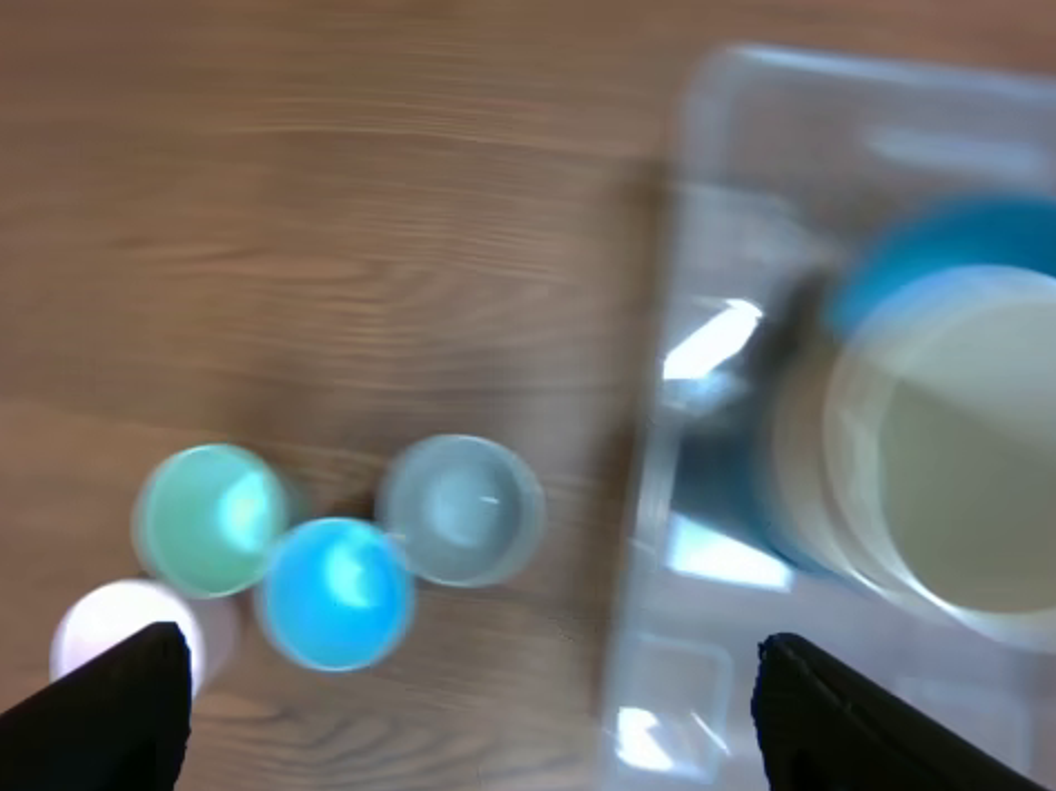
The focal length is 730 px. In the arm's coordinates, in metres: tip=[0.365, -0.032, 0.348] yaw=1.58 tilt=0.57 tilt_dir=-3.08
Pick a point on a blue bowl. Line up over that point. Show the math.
Blue bowl: pixel (335, 591)
Where the gripper would land: (496, 521)
Error right in the picture ≈ -0.091 m
Error up in the picture ≈ -0.039 m
Picture right, in the arm's axes = (cos(yaw), sin(yaw)) = (cos(1.58), sin(1.58)) = (-0.009, 1.000)
Picture up, in the arm's axes = (-sin(yaw), cos(yaw)) = (-1.000, -0.009)
Move = error right × picture right + error up × picture up = -0.091 × (-0.009, 1.000) + (-0.039) × (-1.000, -0.009) = (0.040, -0.091) m
Goal = tip + move = (0.365, -0.032) + (0.040, -0.091) = (0.405, -0.123) m
Distance to move = √(0.040² + (-0.091)²) = 0.099 m
Lined up before the move (within 0.02 m)? 0.099 ≥ 0.02, so no
